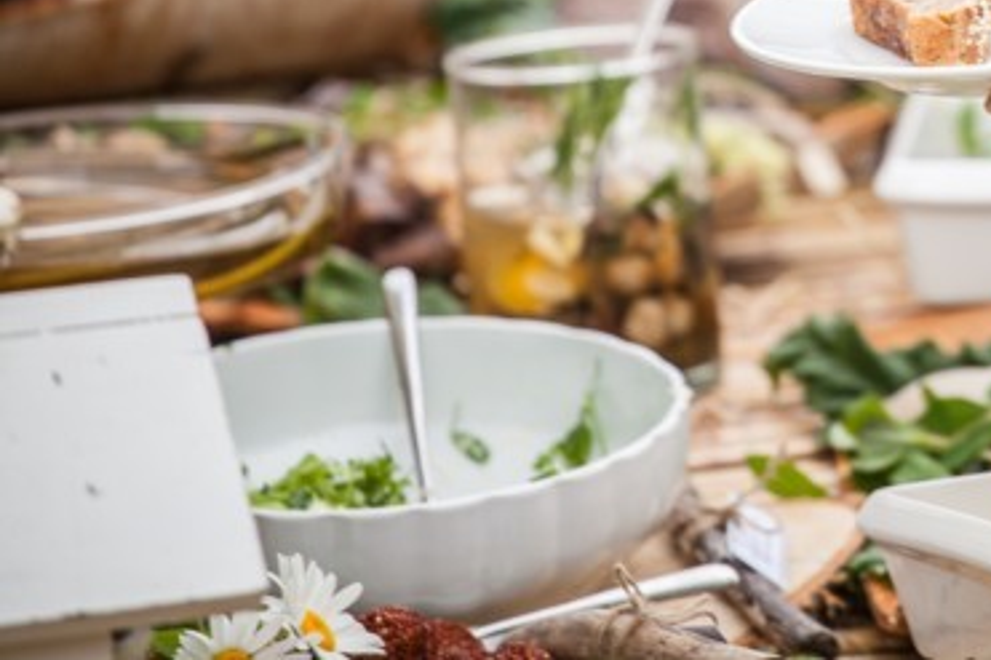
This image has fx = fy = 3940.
width of the glass jar with pickles at <588, 188>?
A. 0.12 meters
B. 0.24 meters
C. 0.06 meters
A.
How long is the glass jar with pickles at <588, 188>, measured along its longest visible side?
A. 0.91 meters
B. 0.31 meters
C. 0.18 meters
D. 0.53 meters
C.
